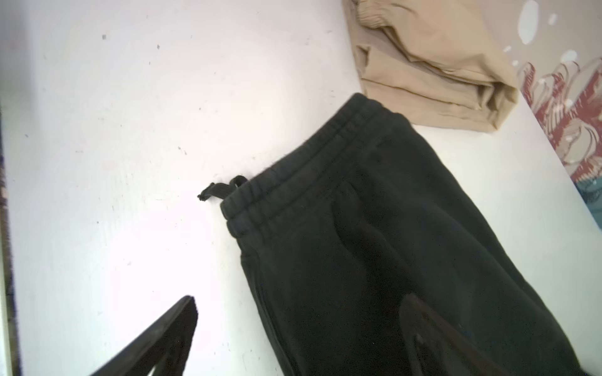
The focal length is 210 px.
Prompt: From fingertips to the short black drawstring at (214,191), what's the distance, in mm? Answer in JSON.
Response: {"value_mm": 131}

